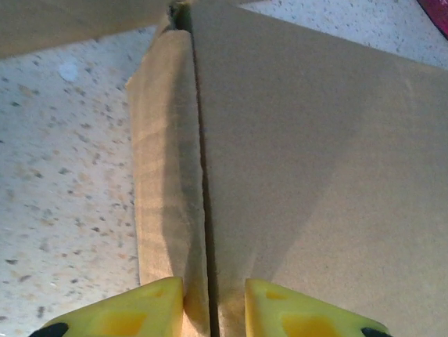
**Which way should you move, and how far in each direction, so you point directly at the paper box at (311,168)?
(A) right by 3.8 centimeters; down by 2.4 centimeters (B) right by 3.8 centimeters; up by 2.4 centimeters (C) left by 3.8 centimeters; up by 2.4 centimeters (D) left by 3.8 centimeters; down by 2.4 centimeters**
B

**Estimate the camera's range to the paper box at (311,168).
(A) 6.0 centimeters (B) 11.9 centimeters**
B

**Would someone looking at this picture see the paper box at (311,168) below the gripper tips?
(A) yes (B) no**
B

